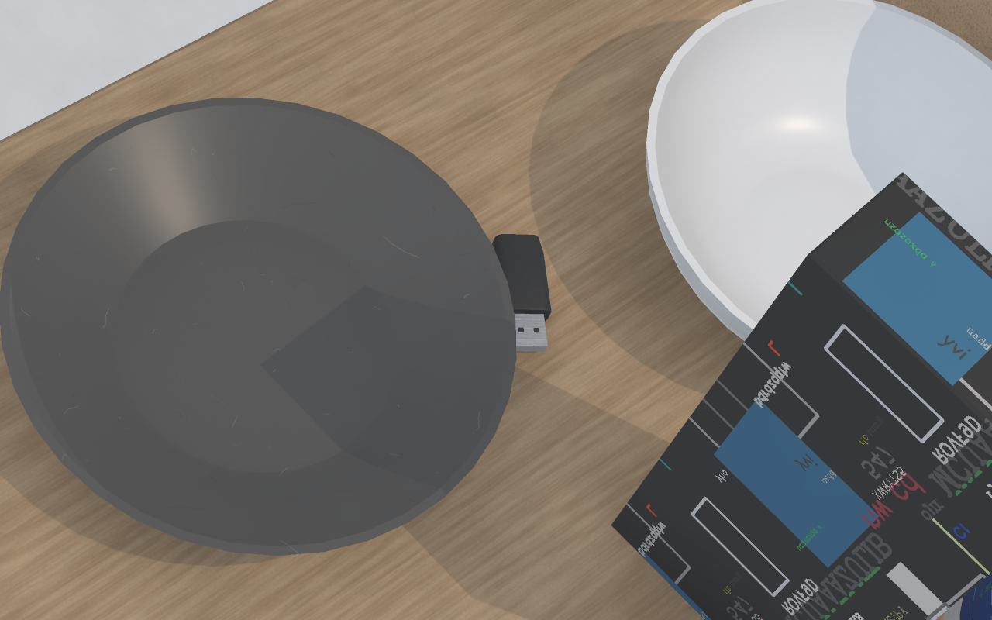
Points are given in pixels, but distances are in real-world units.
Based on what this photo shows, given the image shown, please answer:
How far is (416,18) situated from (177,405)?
7.16 inches

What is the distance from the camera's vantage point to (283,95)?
718 millimetres

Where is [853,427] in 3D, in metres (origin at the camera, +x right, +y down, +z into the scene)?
(0.094, 0.031, 0.547)

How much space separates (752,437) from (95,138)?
23.4 cm

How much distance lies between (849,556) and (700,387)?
0.428 ft

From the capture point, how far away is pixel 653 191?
2.229 feet

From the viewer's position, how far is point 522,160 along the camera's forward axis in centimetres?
72.9

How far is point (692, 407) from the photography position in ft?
2.288

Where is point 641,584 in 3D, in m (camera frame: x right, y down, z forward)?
(0.046, 0.087, 0.661)

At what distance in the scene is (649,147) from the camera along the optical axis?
0.687 m

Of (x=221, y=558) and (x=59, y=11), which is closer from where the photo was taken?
(x=221, y=558)

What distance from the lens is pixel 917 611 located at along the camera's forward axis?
0.574 meters

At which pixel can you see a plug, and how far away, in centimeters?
(526, 287), 69.2 centimeters

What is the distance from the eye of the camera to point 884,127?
759 millimetres

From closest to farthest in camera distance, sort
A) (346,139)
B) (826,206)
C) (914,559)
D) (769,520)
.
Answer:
(914,559) → (769,520) → (346,139) → (826,206)

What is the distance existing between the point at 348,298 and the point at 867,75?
8.42 inches

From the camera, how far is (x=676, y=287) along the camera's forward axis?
0.719 metres

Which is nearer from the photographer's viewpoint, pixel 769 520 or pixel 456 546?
pixel 769 520
